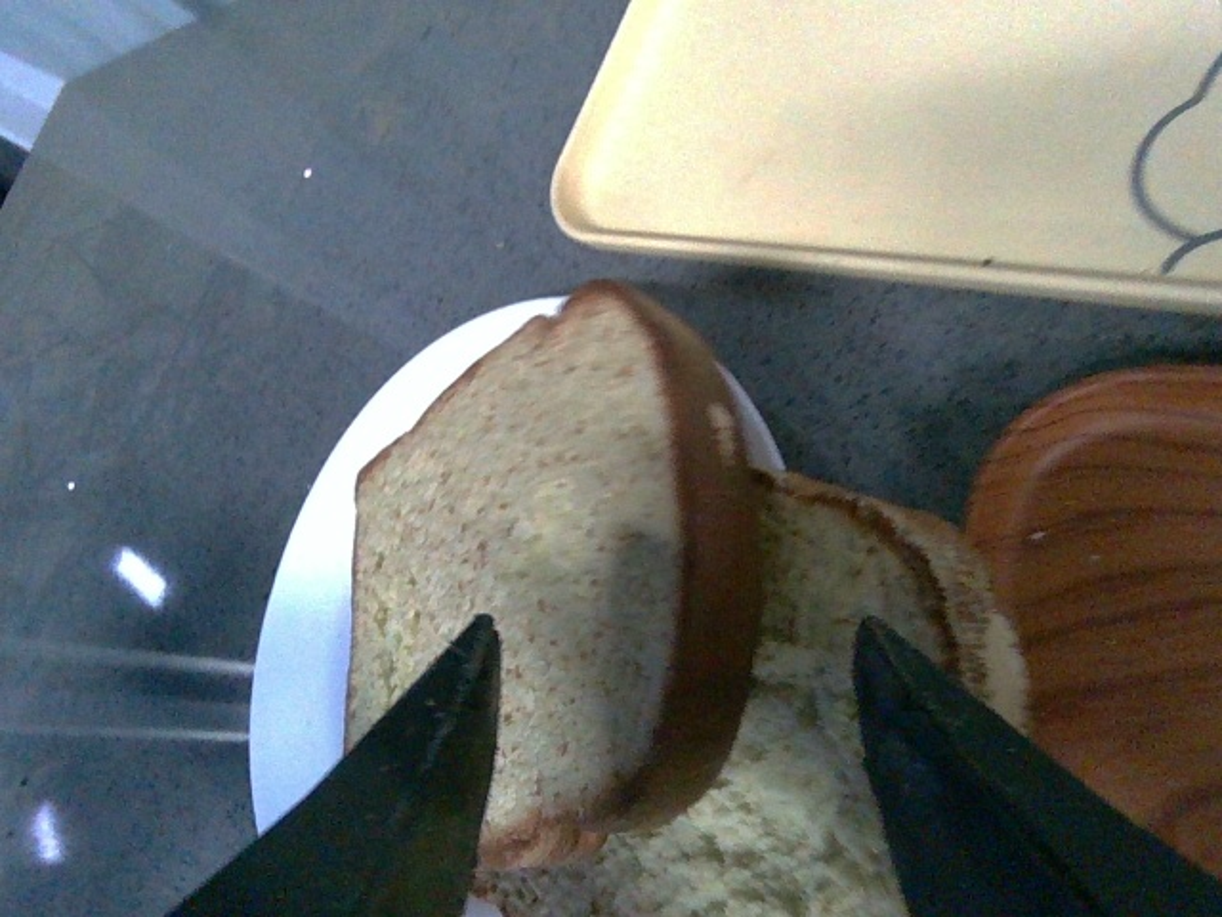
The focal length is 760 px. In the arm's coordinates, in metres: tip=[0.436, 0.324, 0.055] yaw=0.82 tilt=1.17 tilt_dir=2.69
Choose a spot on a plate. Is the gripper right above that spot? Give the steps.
Plate: pixel (298, 686)
Going straight down, the gripper lands at: (785, 701)
Error right in the image ≈ -0.196 m
Error up in the image ≈ 0.040 m
Image right, in the arm's axes = (cos(yaw), sin(yaw)) = (cos(0.82), sin(0.82)) = (0.682, 0.731)
Image up, in the arm's axes = (-sin(yaw), cos(yaw)) = (-0.731, 0.682)
Move = error right × image right + error up × image up = -0.196 × (0.682, 0.731) + 0.040 × (-0.731, 0.682) = (-0.163, -0.116) m
New position = tip + move = (0.436, 0.324) + (-0.163, -0.116) = (0.273, 0.208) m
Distance to move = √((-0.163)² + (-0.116)²) = 0.200 m
Lined up (within 0.02 m)? 0.200 ≥ 0.02, so no
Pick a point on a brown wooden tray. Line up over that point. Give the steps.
Brown wooden tray: pixel (1096, 497)
Going straight down, the gripper lands at: (785, 701)
Error right in the image ≈ 0.054 m
Error up in the image ≈ 0.042 m
Image right, in the arm's axes = (cos(yaw), sin(yaw)) = (cos(0.82), sin(0.82)) = (0.682, 0.731)
Image up, in the arm's axes = (-sin(yaw), cos(yaw)) = (-0.731, 0.682)
Move = error right × image right + error up × image up = 0.054 × (0.682, 0.731) + 0.042 × (-0.731, 0.682) = (0.006, 0.068) m
New position = tip + move = (0.436, 0.324) + (0.006, 0.068) = (0.442, 0.392) m
Distance to move = √(0.006² + 0.068²) = 0.068 m
Lined up to begin with (within 0.02 m)? 0.068 ≥ 0.02, so no
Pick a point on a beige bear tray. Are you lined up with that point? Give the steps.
Beige bear tray: pixel (990, 144)
Going straight down, the gripper lands at: (785, 701)
Error right in the image ≈ 0.059 m
Error up in the image ≈ 0.137 m
Image right, in the arm's axes = (cos(yaw), sin(yaw)) = (cos(0.82), sin(0.82)) = (0.682, 0.731)
Image up, in the arm's axes = (-sin(yaw), cos(yaw)) = (-0.731, 0.682)
Move = error right × image right + error up × image up = 0.059 × (0.682, 0.731) + 0.137 × (-0.731, 0.682) = (-0.060, 0.137) m
New position = tip + move = (0.436, 0.324) + (-0.060, 0.137) = (0.376, 0.461) m
Distance to move = √((-0.060)² + 0.137²) = 0.150 m
Lined up (within 0.02 m)? 0.150 ≥ 0.02, so no
